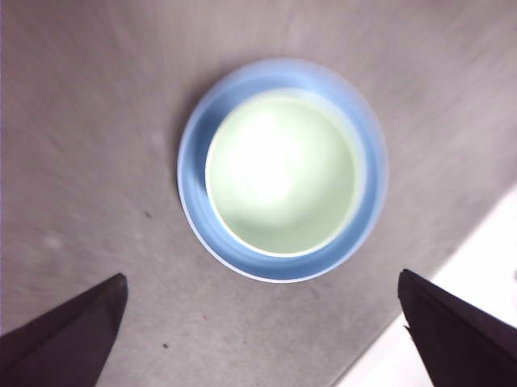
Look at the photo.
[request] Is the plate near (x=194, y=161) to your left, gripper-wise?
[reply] yes
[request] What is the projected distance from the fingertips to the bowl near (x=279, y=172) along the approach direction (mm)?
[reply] approximately 245 millimeters
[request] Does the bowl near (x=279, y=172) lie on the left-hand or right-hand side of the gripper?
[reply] right
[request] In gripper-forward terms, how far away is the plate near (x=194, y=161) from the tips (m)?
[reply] approximately 0.221 meters
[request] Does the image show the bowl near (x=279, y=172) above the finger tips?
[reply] yes
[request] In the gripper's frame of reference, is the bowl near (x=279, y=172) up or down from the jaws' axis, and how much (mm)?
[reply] down: 37 millimeters
